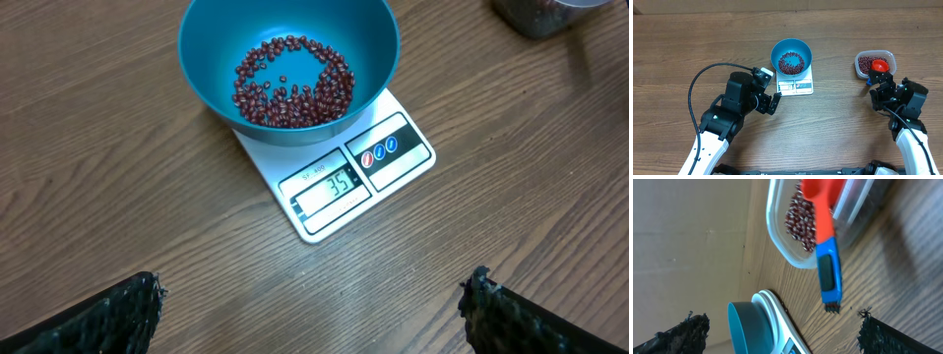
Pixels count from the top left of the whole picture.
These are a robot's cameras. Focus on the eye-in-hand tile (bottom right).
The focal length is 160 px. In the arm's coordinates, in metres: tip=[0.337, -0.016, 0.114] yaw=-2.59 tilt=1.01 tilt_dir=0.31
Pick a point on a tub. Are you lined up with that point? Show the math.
Tub: at (776, 237)
Where the gripper would land, going straight down: (828, 308)
Error right in the picture: about -0.112 m
Error up in the picture: about 0.045 m
Picture right, in the arm's axes = (cos(yaw), sin(yaw)) = (cos(-2.59), sin(-2.59)) = (-0.852, -0.524)
Picture up, in the arm's axes = (-sin(yaw), cos(yaw)) = (0.524, -0.852)
Move = error right * picture right + error up * picture up = -0.112 * (-0.852, -0.524) + 0.045 * (0.524, -0.852) = (0.119, 0.020) m
Target = tip + move = (0.337, -0.016) + (0.119, 0.020) = (0.456, 0.004) m
Distance to move = sqrt(0.119^2 + 0.020^2) = 0.121 m
Lined up (within 0.02 m)? 0.121 >= 0.02, so no
